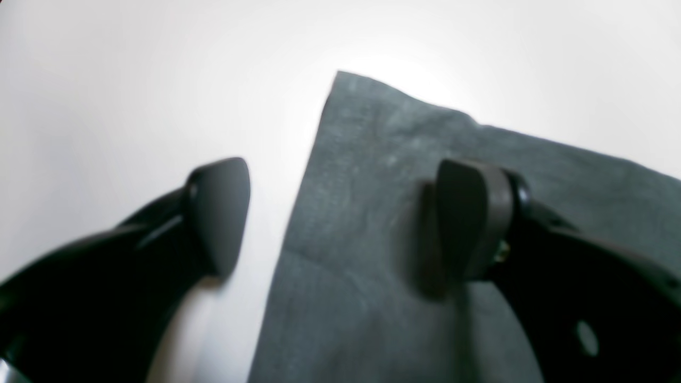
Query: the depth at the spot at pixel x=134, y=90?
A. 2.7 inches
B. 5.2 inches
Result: B. 5.2 inches
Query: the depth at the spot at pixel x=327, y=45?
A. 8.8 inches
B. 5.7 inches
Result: B. 5.7 inches
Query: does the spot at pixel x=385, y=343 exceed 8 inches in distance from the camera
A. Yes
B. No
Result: B. No
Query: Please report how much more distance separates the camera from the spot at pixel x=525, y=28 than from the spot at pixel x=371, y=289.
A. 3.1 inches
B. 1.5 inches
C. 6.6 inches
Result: B. 1.5 inches
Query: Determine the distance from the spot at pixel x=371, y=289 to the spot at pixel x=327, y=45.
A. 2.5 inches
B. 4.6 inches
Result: B. 4.6 inches
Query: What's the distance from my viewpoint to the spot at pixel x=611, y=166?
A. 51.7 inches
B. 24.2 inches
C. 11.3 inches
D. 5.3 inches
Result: D. 5.3 inches
